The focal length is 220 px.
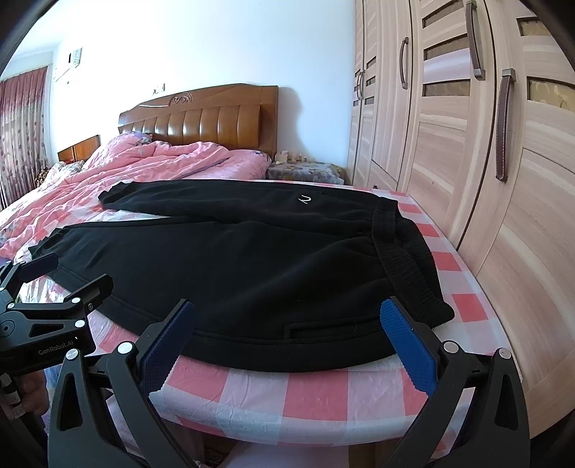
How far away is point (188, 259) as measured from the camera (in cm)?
30.0

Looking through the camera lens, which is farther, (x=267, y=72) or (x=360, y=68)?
(x=267, y=72)

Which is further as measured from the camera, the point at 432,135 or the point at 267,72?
the point at 267,72

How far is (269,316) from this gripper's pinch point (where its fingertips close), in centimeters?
10.1

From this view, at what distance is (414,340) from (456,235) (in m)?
0.41

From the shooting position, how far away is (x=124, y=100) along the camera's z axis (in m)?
1.61

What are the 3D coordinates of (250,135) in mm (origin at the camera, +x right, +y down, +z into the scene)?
(-307, -823, 1620)

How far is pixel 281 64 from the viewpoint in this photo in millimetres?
1435

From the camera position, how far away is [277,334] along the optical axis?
0.660 feet

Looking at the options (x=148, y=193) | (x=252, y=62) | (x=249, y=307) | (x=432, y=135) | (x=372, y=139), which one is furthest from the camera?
(x=252, y=62)

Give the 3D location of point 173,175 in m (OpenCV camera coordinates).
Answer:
(-0.598, -0.325, 1.000)

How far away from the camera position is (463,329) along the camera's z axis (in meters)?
0.20

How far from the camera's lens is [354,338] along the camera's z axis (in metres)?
0.20

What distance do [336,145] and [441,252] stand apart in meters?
1.64

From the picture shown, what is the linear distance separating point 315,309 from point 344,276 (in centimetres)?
6.0

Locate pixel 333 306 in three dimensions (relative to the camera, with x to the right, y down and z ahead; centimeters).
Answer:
(4.8, 7.4, 22.9)

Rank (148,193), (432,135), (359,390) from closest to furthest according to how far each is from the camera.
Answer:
1. (359,390)
2. (432,135)
3. (148,193)

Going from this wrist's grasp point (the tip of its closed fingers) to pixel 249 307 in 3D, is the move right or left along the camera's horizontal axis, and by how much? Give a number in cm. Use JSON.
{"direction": "left", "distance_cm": 4.4}

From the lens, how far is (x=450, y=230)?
376 millimetres

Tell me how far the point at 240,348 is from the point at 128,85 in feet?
9.35

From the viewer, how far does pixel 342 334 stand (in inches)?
7.86

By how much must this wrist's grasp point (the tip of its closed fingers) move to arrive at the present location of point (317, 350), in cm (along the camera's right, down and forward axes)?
(2.5, 6.8, 5.9)

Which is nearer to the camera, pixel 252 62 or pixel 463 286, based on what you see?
pixel 463 286

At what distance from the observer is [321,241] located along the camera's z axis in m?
0.33

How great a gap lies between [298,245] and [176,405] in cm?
26.0

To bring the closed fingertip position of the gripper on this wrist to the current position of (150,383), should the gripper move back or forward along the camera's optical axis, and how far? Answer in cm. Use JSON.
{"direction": "back", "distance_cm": 7.4}

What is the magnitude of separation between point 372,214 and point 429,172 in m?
0.25
